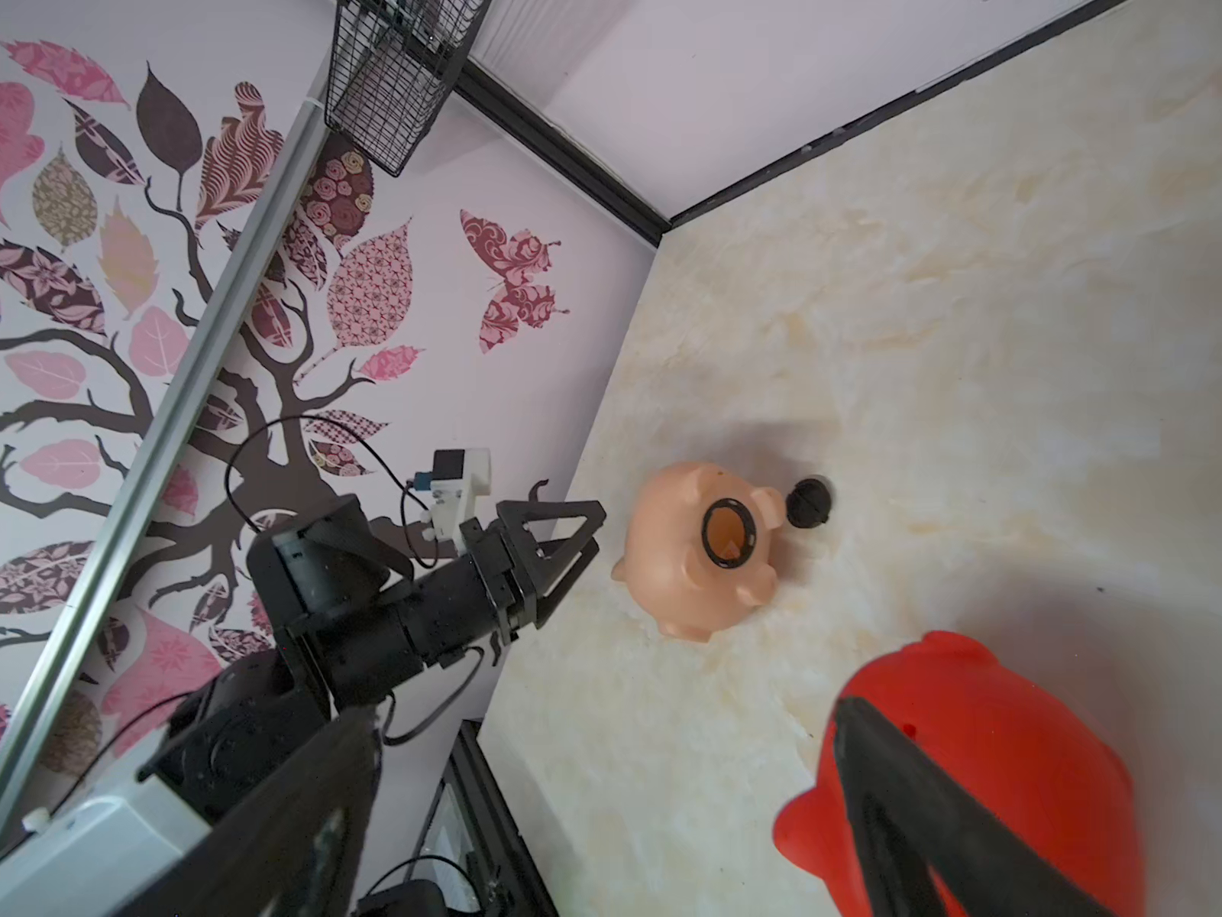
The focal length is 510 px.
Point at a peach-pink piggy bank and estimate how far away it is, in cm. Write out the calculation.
Pixel: (696, 571)
Edge pixels: (674, 636), (730, 474)
Span in the image = sqrt((730 - 674)^2 + (636 - 474)^2) = 171 px
Physical span: about 11.5 cm
Distance from the camera = focal length * physical span / span in the image = 510 * 11.5 / 171 = 34.3 cm
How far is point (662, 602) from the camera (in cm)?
34.5
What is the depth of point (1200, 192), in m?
0.260
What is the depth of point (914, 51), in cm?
44.1
